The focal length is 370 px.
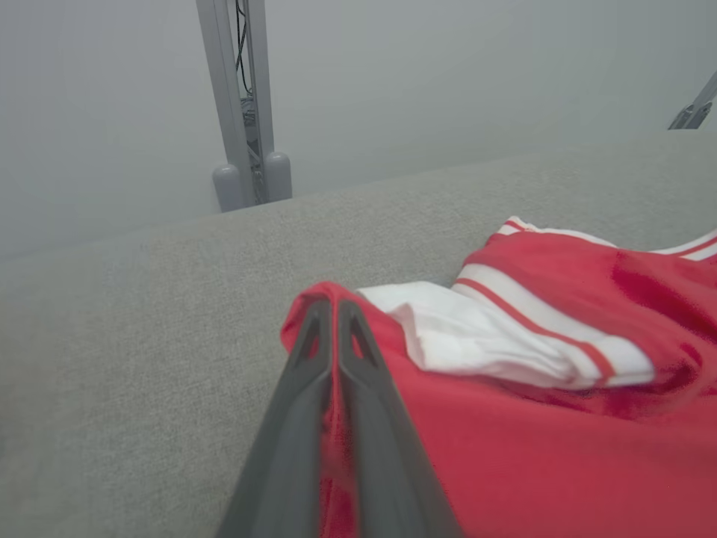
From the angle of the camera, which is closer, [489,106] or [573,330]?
[573,330]

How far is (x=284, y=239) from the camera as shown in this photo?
25.1 centimetres

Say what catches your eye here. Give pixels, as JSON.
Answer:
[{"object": "red cloth", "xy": [535, 418]}]

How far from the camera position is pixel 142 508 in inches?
5.43

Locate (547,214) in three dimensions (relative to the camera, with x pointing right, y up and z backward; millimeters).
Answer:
(143, 41, -286)

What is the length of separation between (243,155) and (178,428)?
0.43 m

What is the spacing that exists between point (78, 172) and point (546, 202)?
0.51 meters

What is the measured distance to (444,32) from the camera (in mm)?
485

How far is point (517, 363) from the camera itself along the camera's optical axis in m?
0.14

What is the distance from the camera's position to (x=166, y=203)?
19.98 inches

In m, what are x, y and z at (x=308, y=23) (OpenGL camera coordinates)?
(-0.058, 0.286, -0.415)

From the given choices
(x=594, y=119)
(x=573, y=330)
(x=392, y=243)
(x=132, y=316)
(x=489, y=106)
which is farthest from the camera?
(x=594, y=119)

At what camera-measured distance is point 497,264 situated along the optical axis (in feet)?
0.58

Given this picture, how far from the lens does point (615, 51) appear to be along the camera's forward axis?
0.62 m

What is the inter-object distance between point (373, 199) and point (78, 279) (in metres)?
0.21

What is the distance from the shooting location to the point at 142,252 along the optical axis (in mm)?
237

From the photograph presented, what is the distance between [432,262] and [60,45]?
40.3 centimetres

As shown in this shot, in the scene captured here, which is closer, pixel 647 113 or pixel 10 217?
pixel 10 217
